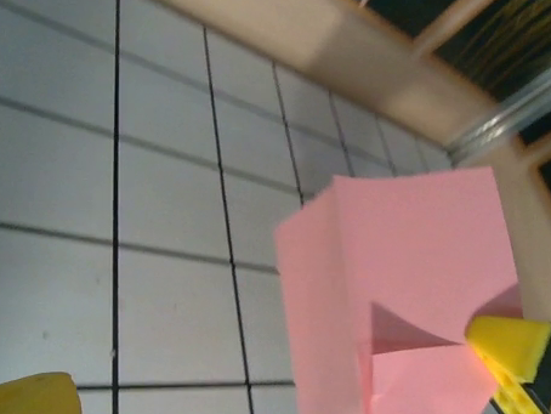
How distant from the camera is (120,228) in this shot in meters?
0.36

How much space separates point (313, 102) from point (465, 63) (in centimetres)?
26.8

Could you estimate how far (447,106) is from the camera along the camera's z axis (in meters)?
0.80

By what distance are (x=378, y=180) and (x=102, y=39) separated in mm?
311

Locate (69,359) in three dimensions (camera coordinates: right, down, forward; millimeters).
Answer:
(-122, 91, 290)

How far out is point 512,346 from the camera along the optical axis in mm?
227

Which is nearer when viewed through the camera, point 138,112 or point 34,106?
point 34,106

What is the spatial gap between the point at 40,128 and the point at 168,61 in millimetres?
168

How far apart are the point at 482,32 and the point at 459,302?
560mm

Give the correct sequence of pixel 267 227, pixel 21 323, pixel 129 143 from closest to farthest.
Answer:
1. pixel 21 323
2. pixel 129 143
3. pixel 267 227

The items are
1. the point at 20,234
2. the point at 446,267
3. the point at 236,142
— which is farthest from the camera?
the point at 236,142

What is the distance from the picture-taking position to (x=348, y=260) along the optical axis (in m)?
0.25

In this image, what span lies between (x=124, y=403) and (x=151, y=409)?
1.8 cm

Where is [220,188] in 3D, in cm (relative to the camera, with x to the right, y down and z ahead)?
(-5.0, -1.6, 44.3)

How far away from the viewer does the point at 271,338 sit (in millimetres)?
391

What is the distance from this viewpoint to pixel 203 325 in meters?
0.36

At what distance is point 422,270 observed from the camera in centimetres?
25.2

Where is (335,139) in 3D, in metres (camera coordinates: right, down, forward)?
(0.079, -0.088, 0.625)

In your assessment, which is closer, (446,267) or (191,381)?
(446,267)

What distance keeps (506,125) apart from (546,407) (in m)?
0.71

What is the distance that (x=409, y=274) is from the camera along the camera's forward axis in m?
0.25

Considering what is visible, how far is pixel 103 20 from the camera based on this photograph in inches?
18.19

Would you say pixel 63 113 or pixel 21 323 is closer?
pixel 21 323
